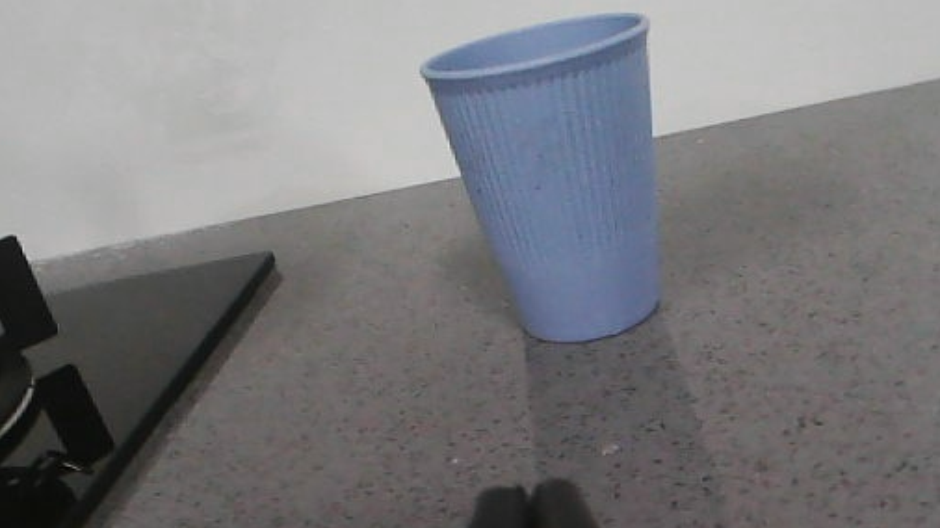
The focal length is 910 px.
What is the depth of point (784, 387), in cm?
28.4
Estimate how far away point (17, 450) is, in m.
0.344
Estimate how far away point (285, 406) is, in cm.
34.6
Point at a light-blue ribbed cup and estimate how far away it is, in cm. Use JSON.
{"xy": [554, 177], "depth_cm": 30.0}
